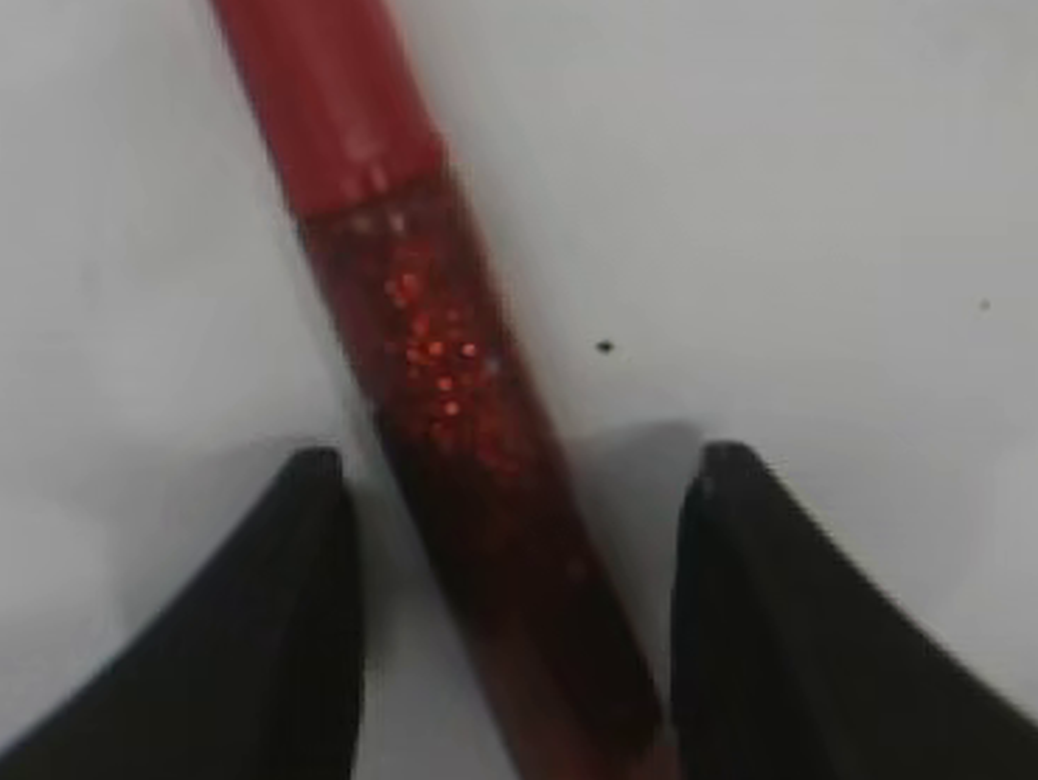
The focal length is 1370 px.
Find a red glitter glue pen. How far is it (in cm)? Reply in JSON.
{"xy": [394, 281], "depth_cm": 10.8}
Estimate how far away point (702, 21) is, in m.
0.120
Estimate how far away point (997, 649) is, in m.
0.131
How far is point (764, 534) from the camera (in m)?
0.099
